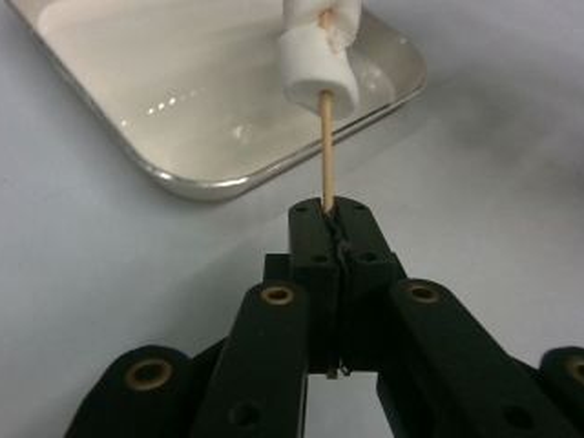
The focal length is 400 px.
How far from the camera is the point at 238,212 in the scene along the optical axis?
0.148 m

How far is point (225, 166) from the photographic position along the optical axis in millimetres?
157

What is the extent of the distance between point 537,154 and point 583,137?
0.044 meters

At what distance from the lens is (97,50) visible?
6.96 inches

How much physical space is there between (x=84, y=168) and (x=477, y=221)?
161 millimetres

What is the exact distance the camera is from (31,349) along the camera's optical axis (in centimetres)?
10.9

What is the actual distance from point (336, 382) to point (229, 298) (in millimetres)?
43

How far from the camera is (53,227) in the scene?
0.130 metres

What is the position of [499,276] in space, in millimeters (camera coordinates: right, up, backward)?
(83, -23, -160)

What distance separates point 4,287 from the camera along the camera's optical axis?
116mm

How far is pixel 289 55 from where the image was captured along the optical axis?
0.316ft

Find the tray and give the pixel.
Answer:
(203, 177)

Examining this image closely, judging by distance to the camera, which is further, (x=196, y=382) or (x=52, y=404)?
(x=52, y=404)

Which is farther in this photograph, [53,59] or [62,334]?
[53,59]

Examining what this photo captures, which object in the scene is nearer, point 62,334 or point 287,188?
point 62,334

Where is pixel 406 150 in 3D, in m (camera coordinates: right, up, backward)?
(0.054, 0.032, -0.188)

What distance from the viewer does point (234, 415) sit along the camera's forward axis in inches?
1.88

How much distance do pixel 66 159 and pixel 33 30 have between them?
0.178ft
